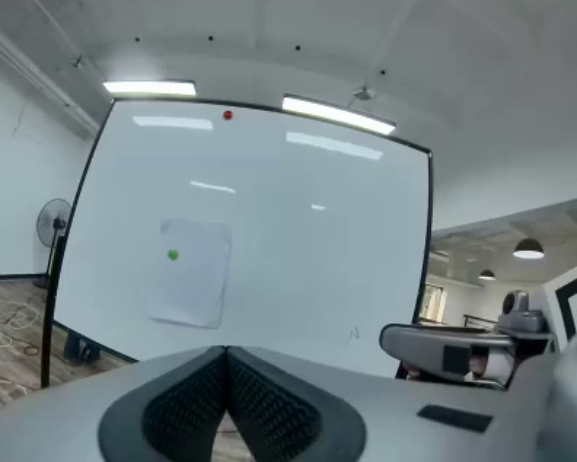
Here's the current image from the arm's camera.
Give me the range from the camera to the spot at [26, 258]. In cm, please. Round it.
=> Approx. 179 centimeters.
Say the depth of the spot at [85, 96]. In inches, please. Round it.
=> Approx. 91 inches.
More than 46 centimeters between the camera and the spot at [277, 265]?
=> Yes.
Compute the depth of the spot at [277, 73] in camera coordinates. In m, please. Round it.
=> Approx. 2.74 meters.
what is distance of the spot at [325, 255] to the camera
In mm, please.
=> Approx. 629 millimeters.
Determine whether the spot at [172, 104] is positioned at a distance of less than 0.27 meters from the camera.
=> No.
